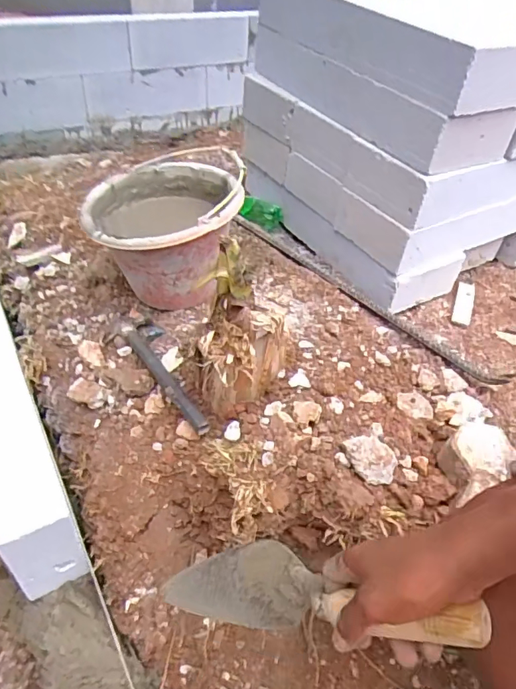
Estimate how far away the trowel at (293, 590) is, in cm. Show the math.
Endpoints: (162, 585), (490, 616)
True size ≈ 30.1 cm
Apparent size = √((490 - 162)² + (616 - 585)²) = 329 px
Focal length ≈ 490 px
Depth = focal length · true size / apparent size = 490 · 30.1 / 329 = 44.8 cm
